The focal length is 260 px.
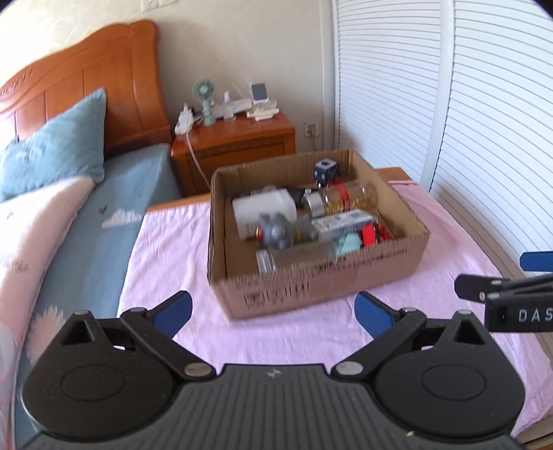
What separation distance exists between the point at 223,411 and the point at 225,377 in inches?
0.46

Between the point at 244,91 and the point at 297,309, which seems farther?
the point at 244,91

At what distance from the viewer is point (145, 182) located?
0.75 meters

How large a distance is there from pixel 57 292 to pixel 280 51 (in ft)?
4.26

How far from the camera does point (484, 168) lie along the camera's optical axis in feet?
1.40

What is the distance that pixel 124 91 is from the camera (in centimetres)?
83.3

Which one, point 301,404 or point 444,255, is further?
point 444,255

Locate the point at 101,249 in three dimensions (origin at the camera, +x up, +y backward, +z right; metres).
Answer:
(-0.042, -0.533, -0.422)

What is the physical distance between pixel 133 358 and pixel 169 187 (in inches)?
35.41

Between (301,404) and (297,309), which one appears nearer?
(301,404)

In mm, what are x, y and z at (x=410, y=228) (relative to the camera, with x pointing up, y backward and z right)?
(5, -295, 176)

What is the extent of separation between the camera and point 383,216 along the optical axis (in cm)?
36.7

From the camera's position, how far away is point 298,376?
0.06m

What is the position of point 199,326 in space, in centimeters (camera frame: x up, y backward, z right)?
(-11.3, -28.7, -8.7)

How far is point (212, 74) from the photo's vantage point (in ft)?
3.39

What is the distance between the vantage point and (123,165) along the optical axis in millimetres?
869

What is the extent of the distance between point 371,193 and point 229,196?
0.802ft

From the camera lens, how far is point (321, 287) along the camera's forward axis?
271mm

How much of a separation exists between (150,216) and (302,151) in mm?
1125

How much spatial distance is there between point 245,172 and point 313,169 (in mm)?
122

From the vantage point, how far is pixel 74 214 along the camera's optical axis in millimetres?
642

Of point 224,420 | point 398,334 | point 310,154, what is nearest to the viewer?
point 224,420

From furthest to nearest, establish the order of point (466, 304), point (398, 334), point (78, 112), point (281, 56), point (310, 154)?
point (281, 56) → point (78, 112) → point (310, 154) → point (466, 304) → point (398, 334)
